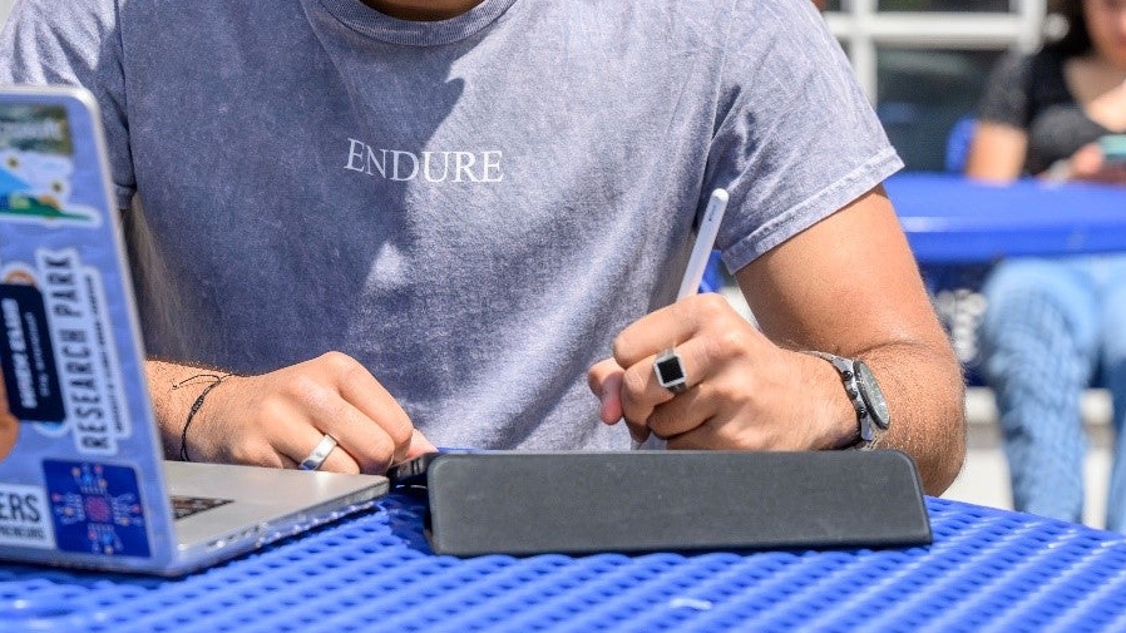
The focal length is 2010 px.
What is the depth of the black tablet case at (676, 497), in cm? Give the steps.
Endpoints: (427, 503), (924, 503)
Actual size ≈ 26.7 cm
Size in pixels = 924 - 427 = 497 px
Depth = focal length * actual size / size in pixels = 2010 * 26.7 / 497 = 108.0 cm
